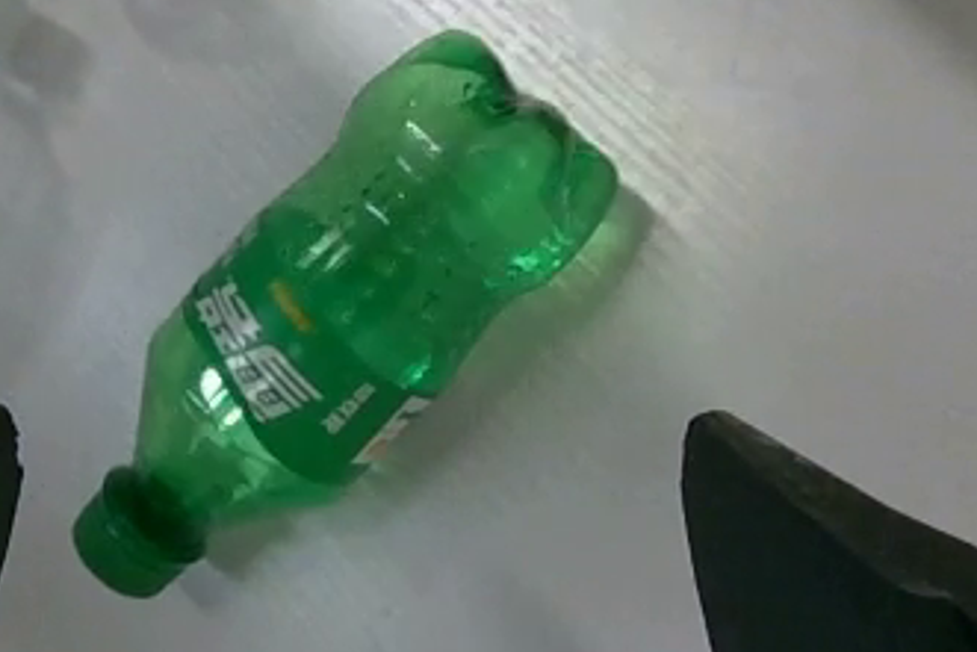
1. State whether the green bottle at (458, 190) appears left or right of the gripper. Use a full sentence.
Horizontally, the green bottle at (458, 190) is offset from the gripper to the right.
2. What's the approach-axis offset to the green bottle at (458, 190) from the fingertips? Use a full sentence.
Along the gripper's pointing direction, the green bottle at (458, 190) lies ahead of the fingertips by 9.8 cm.
